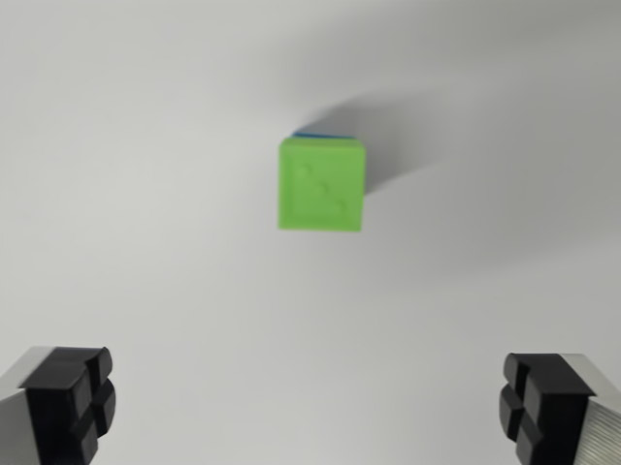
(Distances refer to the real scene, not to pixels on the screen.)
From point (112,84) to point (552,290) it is 41.0 cm.
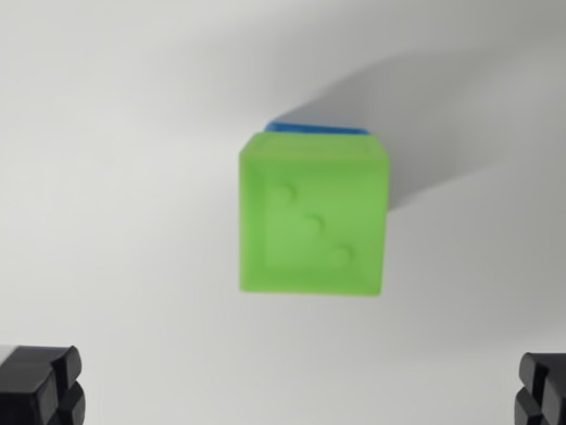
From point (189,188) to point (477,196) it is 15.9 cm.
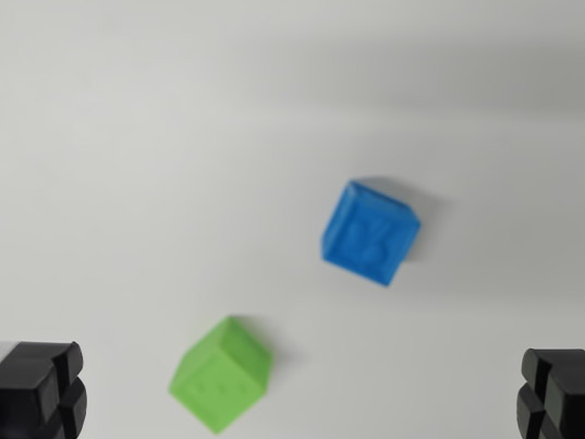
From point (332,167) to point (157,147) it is 13.7 cm.
